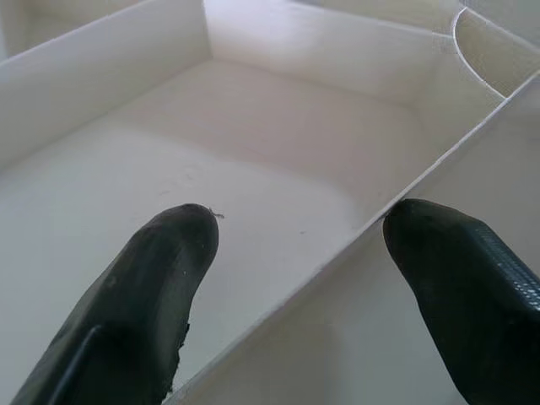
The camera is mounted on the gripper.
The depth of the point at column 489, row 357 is 6 centimetres.
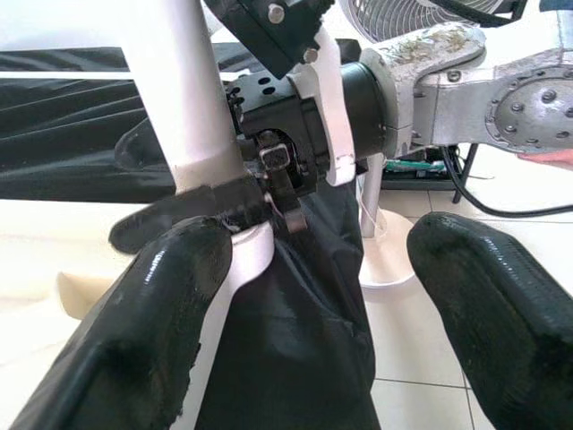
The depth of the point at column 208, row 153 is 18 centimetres.
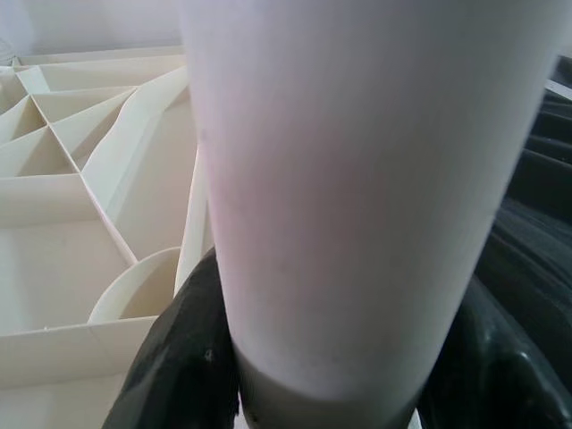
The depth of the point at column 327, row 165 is 5 centimetres.
